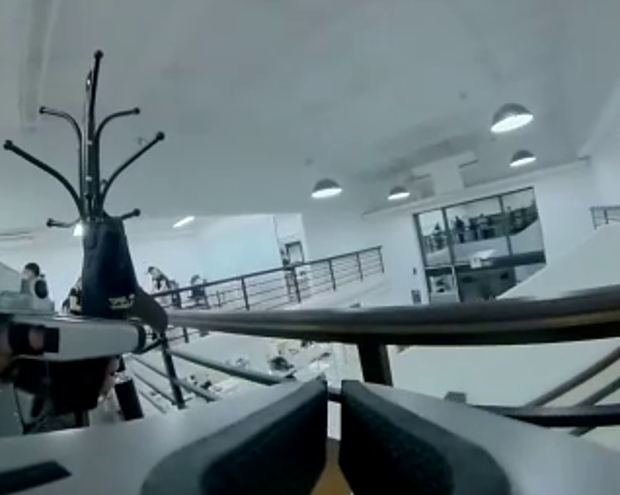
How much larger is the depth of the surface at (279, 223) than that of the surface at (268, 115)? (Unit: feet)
4.5 feet

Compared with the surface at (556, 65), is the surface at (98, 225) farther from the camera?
No

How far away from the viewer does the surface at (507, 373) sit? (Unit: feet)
5.3 feet

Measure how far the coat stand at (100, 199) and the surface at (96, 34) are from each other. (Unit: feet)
9.5 feet

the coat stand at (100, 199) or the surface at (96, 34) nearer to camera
The coat stand at (100, 199)

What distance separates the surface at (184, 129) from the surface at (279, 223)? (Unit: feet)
8.2 feet

